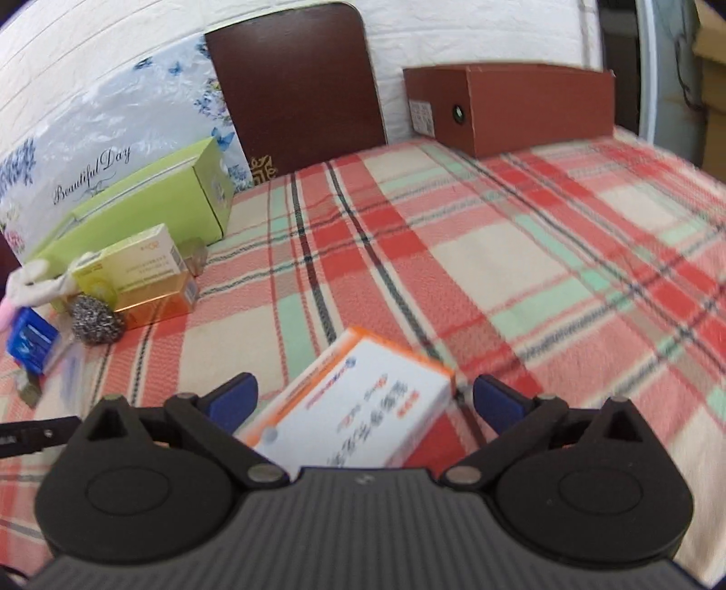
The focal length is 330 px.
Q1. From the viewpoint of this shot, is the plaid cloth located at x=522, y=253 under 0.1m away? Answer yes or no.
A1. No

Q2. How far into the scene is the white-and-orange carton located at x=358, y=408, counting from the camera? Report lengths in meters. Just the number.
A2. 0.142

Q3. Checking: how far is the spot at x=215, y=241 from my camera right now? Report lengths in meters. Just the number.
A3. 0.331

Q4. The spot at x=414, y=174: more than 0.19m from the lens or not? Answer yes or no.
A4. Yes

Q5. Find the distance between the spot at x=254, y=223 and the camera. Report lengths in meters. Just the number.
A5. 0.347

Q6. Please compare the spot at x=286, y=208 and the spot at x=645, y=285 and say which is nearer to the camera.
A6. spot at x=645, y=285

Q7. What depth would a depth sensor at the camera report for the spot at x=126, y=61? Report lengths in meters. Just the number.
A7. 0.300

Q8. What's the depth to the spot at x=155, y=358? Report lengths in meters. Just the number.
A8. 0.221

